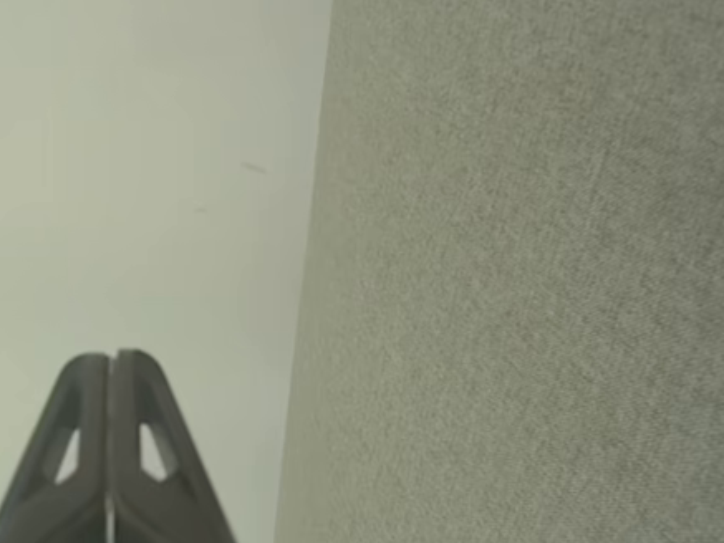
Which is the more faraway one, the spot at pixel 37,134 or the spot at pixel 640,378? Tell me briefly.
That would be the spot at pixel 37,134.
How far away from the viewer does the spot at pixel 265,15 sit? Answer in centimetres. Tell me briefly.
Looks like 55.9 cm.
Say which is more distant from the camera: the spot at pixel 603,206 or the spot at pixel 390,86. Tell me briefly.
It would be the spot at pixel 390,86.
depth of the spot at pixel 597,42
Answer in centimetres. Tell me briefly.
21.7 cm or so.
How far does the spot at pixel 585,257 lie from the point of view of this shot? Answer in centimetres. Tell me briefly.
21.9 cm, roughly.
